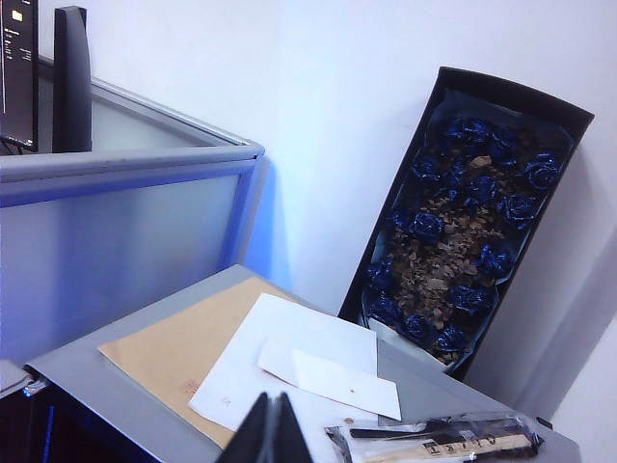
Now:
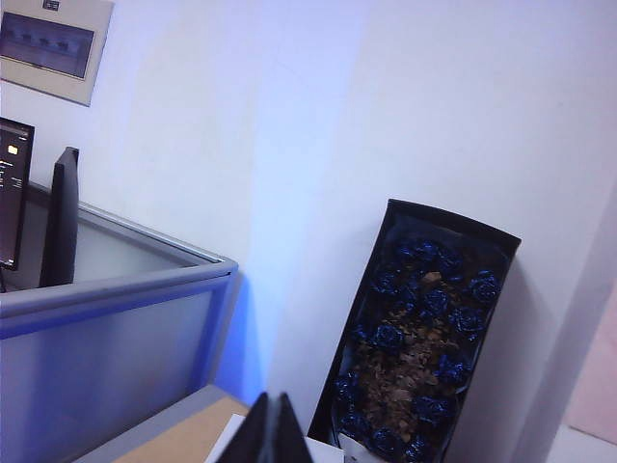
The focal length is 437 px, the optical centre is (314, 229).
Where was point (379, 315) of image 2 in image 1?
[417, 203]
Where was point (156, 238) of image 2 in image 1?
[177, 118]
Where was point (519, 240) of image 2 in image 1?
[591, 116]
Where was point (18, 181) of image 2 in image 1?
[28, 53]
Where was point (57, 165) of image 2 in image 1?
[57, 12]
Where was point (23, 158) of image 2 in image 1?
[30, 27]
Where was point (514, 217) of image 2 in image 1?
[584, 94]
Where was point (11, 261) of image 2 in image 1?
[30, 142]
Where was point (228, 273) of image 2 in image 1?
[254, 157]
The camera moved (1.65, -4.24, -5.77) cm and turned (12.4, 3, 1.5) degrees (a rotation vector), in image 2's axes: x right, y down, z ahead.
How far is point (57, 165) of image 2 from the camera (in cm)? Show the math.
Match in image 1: (57, 12)
Lens distortion: small
Corrected for the turn = (57, 12) rotated by (-12.4, -3, -1.5) degrees = (43, 122)
Shift in y = 122 - 165 = -43 px
Pixels from centre = 122 - 229 = -107 px
Depth = (focal length * move down - pixels from centre * move ahead) / shift = (437 * (-4.24) - (-107) * (-5.77)) / (-43) = (-1852.88 - 617.39) / (-43) = -2470.27 / (-43) = 57.4 cm
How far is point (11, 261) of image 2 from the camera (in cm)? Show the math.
Match in image 1: (30, 142)
Lens distortion: small
Corrected for the turn = (30, 142) rotated by (-12.4, -3, -1.5) degrees = (1, 244)
Shift in y = 244 - 261 = -17 px
Pixels from centre = 244 - 229 = 15 px
Depth = (focal length * move down - pixels from centre * move ahead) / shift = (437 * (-4.24) - 15 * (-5.77)) / (-17) = (-1852.88 - (-86.55)) / (-17) = -1766.33 / (-17) = 103.9 cm
